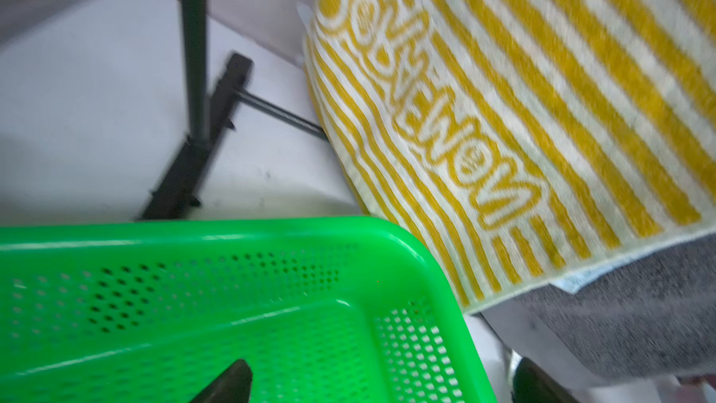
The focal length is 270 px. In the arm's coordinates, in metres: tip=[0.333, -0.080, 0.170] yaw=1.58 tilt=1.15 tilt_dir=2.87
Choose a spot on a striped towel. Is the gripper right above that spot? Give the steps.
Striped towel: pixel (538, 109)
Going straight down, the gripper lands at: (271, 395)
Offset right in the picture ≈ 0.082 m
Offset up in the picture ≈ 0.137 m
Picture right, in the arm's axes = (cos(yaw), sin(yaw)) = (cos(1.58), sin(1.58)) = (-0.009, 1.000)
Picture up, in the arm's axes = (-sin(yaw), cos(yaw)) = (-1.000, -0.009)
Move = offset right * picture right + offset up * picture up = 0.082 * (-0.009, 1.000) + 0.137 * (-1.000, -0.009) = (-0.138, 0.081) m
New position = tip + move = (0.333, -0.080) + (-0.138, 0.081) = (0.195, 0.001) m
Distance to move = sqrt((-0.138)^2 + 0.081^2) = 0.160 m
Lined up (within 0.02 m)? 0.160 >= 0.02, so no
